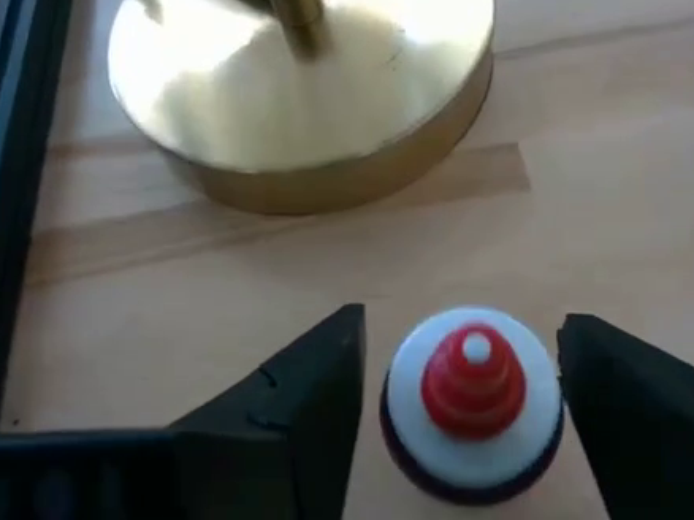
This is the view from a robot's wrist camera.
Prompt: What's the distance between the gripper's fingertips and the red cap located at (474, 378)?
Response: The gap is 32 mm.

